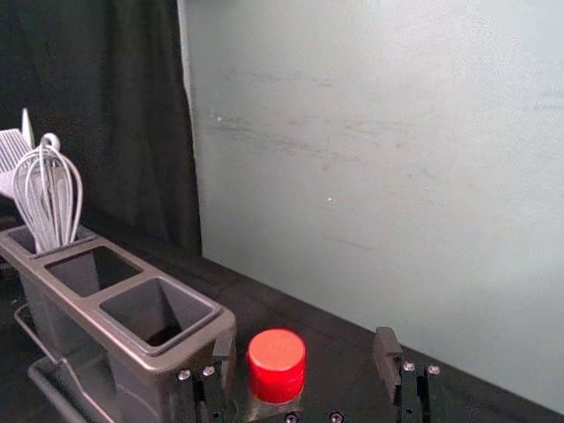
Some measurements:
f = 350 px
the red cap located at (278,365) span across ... 3 centimeters.
